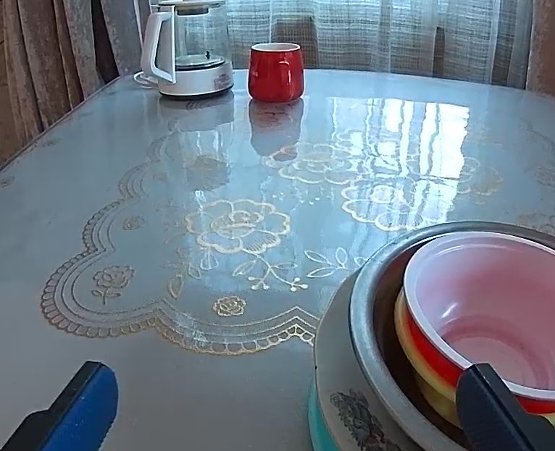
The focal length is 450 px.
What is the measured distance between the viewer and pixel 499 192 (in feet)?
1.442

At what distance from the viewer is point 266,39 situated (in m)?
1.102

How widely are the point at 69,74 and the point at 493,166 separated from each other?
3.594ft

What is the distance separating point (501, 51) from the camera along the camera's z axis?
105.6 centimetres

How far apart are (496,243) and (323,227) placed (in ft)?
0.592

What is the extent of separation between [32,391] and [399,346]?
21.2 cm

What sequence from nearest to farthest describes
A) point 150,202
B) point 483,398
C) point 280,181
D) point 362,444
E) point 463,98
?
1. point 483,398
2. point 362,444
3. point 150,202
4. point 280,181
5. point 463,98

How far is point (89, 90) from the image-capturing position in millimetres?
1048

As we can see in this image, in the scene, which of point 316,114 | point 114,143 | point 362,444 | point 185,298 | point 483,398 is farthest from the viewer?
point 316,114

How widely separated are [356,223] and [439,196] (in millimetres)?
107

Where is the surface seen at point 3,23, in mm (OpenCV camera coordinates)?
(-884, -657, 1128)

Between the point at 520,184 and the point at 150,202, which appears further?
the point at 520,184

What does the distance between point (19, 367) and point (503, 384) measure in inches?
10.71

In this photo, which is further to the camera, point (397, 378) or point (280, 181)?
point (280, 181)

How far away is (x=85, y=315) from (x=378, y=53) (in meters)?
1.034

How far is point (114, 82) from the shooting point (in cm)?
84.6

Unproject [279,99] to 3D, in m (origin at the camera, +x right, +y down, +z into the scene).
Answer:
(0.002, -0.197, 0.677)

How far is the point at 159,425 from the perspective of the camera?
21.5 centimetres

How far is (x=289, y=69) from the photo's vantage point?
0.655 m

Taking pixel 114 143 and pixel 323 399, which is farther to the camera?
pixel 114 143

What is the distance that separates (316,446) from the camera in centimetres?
18.4

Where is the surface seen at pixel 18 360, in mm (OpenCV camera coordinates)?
(-171, 87, 247)

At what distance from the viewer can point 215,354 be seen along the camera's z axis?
260mm
